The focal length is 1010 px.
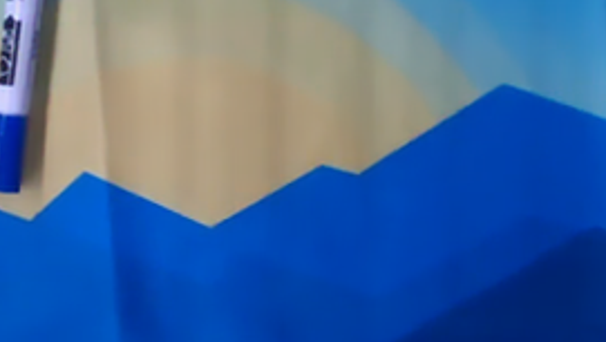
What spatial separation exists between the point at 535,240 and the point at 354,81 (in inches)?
4.34

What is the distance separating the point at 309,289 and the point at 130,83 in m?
0.118

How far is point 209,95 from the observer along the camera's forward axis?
423 millimetres

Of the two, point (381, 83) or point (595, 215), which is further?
point (595, 215)

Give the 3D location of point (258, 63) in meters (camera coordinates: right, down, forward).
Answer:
(-0.019, -0.045, 0.428)

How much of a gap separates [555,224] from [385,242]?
0.079m

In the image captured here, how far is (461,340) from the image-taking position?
46.8cm

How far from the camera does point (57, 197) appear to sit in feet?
1.340

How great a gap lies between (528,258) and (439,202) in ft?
0.162

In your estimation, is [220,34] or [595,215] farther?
[595,215]

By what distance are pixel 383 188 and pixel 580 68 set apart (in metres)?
0.105

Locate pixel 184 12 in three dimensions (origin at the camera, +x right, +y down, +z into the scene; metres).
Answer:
(-0.049, -0.066, 0.416)

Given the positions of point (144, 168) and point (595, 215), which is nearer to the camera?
point (144, 168)

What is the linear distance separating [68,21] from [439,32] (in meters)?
0.161

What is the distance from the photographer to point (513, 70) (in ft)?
1.518

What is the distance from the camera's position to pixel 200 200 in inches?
16.79

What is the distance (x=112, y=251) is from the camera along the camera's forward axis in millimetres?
418

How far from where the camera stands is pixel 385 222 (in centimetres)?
45.2

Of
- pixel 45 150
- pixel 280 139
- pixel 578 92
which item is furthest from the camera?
pixel 578 92

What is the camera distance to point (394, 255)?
0.455 meters

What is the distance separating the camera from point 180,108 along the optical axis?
0.420 meters

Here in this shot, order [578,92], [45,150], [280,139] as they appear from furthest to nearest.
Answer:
[578,92] → [280,139] → [45,150]

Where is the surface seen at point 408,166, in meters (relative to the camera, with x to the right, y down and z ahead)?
(0.045, -0.002, 0.453)
